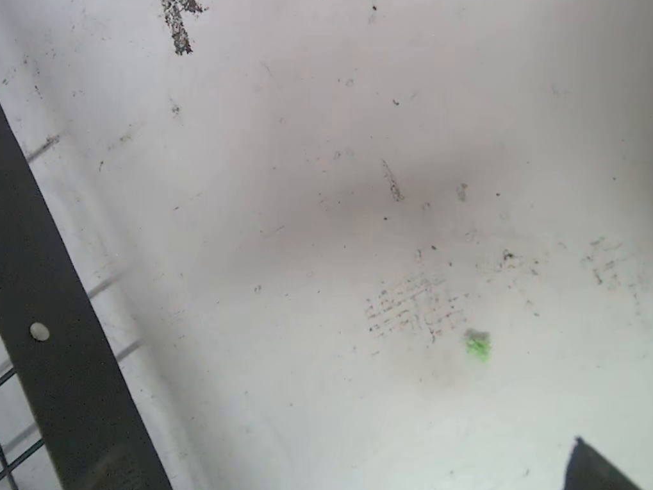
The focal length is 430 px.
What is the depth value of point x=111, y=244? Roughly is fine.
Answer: 247 millimeters
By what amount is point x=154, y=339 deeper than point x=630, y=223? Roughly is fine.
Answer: 55 millimeters
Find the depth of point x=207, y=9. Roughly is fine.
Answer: 246 millimeters
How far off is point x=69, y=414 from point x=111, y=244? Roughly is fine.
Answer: 97 millimeters
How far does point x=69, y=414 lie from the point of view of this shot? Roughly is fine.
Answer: 175 millimeters
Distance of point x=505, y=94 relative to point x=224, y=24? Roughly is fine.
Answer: 157 millimeters
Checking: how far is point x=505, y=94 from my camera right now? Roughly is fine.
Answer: 198 millimeters
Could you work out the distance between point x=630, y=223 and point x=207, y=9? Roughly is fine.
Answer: 241 millimeters
